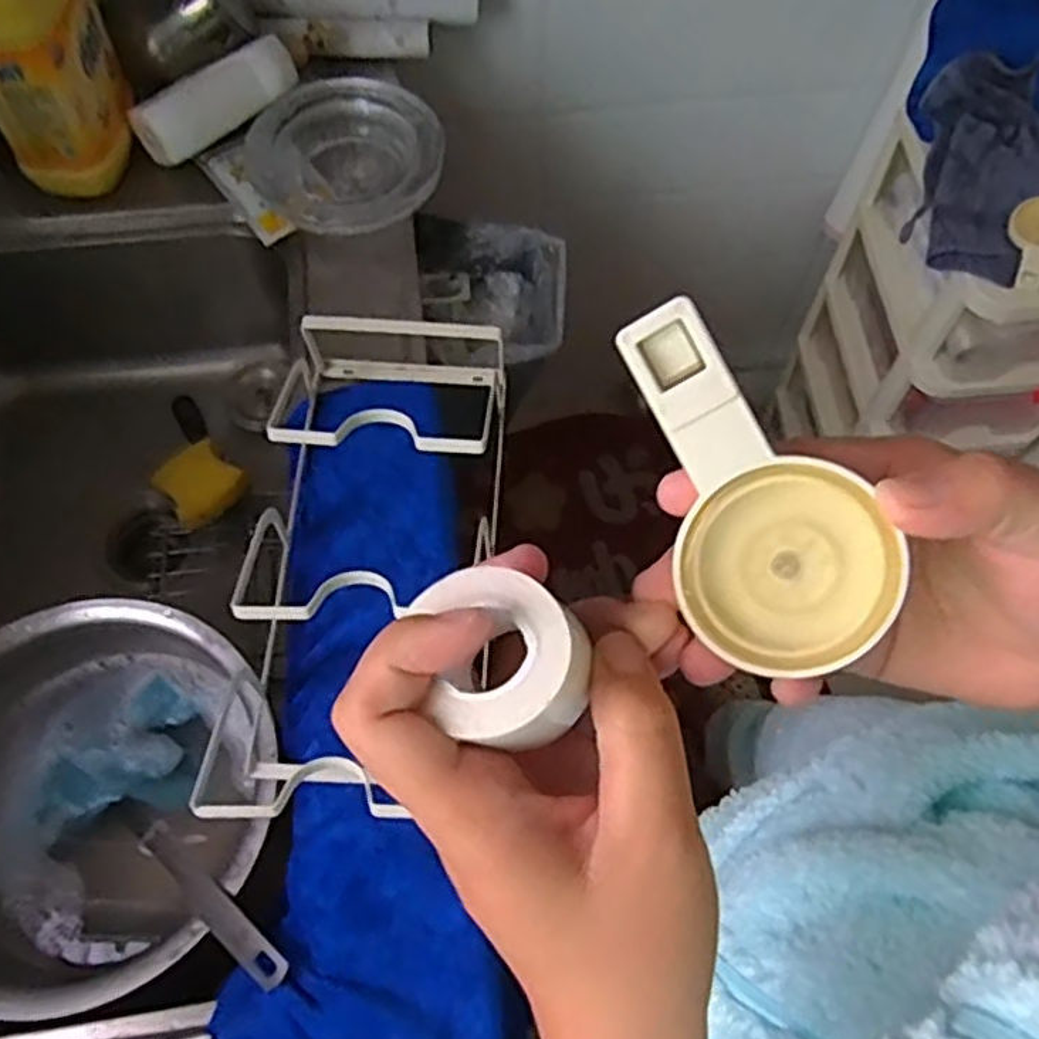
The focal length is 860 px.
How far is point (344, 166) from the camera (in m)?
0.816
